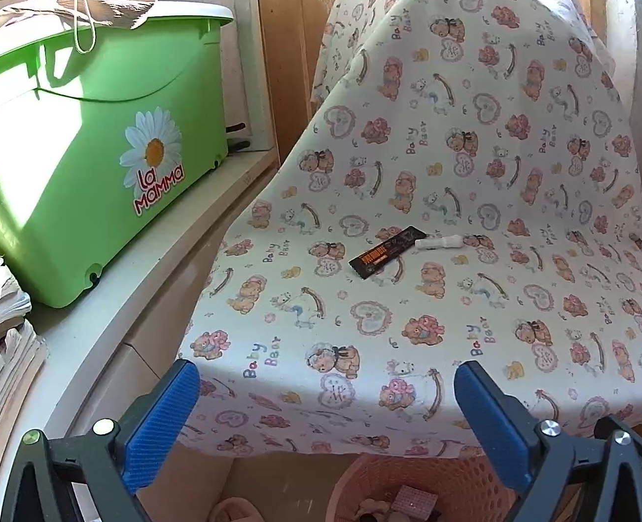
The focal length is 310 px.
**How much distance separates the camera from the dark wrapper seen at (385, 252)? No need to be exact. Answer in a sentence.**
Judging by eye, the dark wrapper seen at (385, 252) is 288mm from the camera.

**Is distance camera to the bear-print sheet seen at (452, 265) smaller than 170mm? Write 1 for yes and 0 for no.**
0

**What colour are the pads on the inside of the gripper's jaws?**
Blue

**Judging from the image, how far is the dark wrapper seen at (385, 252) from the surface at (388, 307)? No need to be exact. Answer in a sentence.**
The estimated distance from the surface at (388, 307) to the dark wrapper seen at (385, 252) is 64mm.

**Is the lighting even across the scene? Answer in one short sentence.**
No, bright light falls on the left side of the bucket while the area below the cloth is dimmer.

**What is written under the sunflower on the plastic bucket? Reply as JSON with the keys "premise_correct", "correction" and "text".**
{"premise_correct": false, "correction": "The flower on the bucket is a white daisy with a yellow centre, not a sunflower.", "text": "la MOMMA"}

